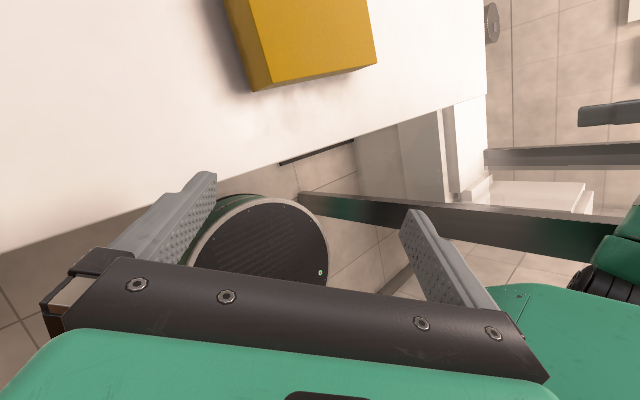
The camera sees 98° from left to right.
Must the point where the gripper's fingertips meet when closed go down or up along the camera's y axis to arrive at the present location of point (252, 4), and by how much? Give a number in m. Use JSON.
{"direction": "up", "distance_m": 0.134}

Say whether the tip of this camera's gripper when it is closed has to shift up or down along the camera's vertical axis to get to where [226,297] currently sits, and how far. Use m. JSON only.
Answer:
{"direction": "down", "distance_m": 0.020}

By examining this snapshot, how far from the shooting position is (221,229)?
831 mm

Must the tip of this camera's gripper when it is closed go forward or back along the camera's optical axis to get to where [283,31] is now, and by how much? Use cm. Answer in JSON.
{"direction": "forward", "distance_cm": 4.0}

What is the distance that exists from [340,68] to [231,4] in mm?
96

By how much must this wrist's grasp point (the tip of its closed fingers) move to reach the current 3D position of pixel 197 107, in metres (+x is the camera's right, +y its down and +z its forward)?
(-0.083, -0.069, 0.035)

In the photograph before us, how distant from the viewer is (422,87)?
1.297 feet

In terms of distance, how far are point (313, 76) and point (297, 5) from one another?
0.050 metres

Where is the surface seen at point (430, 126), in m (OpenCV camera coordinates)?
(0.460, -0.306, 1.166)

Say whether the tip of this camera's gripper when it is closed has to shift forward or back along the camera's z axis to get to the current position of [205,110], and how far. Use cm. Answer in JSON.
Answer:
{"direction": "forward", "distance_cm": 3.9}

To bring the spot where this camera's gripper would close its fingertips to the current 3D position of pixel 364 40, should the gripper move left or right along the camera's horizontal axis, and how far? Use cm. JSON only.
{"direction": "right", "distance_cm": 4.6}

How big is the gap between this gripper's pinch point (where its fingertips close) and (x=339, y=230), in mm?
1404

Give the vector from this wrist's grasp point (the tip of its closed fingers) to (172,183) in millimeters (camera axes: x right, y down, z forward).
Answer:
(-98, -15, 28)

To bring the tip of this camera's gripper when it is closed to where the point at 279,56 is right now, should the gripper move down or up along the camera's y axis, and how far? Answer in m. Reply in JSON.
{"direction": "up", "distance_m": 0.108}

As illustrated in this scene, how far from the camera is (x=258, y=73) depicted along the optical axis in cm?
20.9

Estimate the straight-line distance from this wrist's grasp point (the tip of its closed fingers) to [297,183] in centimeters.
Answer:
118.1

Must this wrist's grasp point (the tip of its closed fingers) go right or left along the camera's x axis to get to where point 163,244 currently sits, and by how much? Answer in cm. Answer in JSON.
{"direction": "left", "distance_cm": 5.2}

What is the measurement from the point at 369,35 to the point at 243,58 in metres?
0.127

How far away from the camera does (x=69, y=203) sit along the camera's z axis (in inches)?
6.24

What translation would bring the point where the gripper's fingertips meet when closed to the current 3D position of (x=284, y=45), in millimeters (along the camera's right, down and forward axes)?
(-22, -117, 41)
